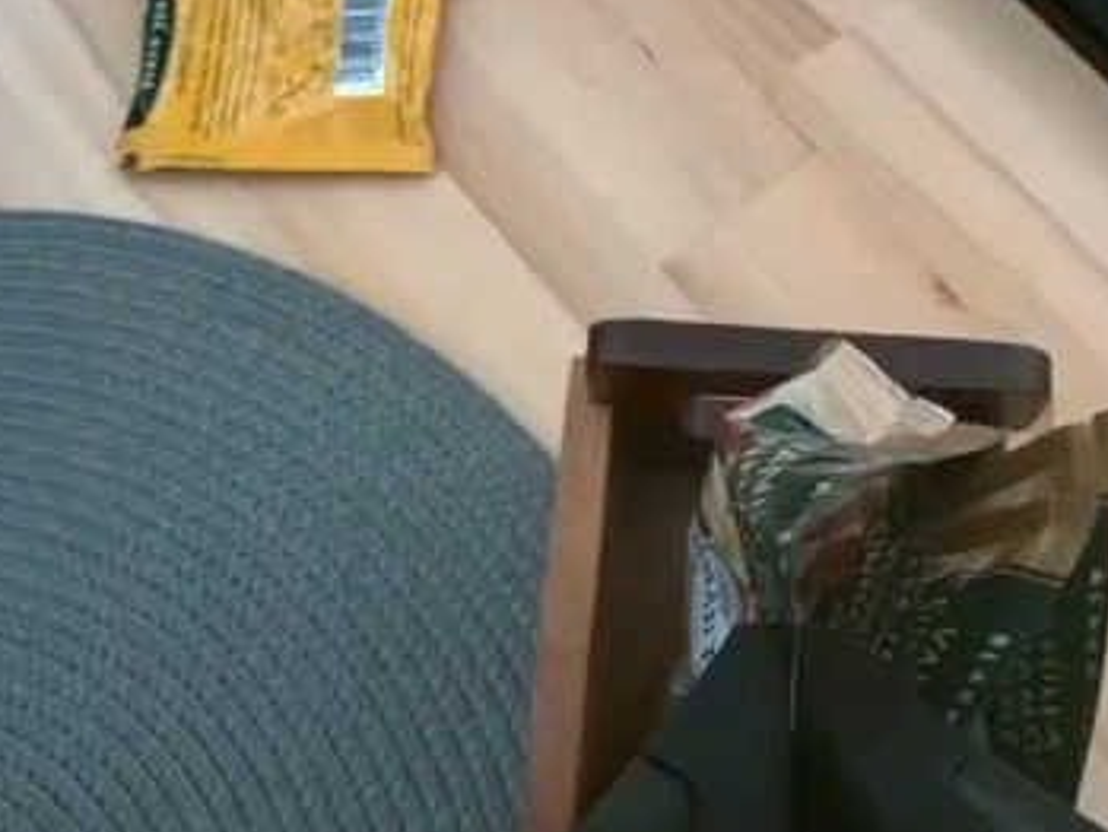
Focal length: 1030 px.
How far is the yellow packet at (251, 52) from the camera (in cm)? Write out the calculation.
Actual size ≈ 7.0 cm
Opposite edges: (145, 51), (434, 56)
Size in pixels = √((434 - 145)² + (56 - 51)²) = 289 px
Depth = focal length × actual size / size in pixels = 1030 × 7.0 / 289 = 24.9 cm
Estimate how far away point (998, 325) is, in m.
0.220
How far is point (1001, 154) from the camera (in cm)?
23.1
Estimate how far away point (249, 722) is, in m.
0.205
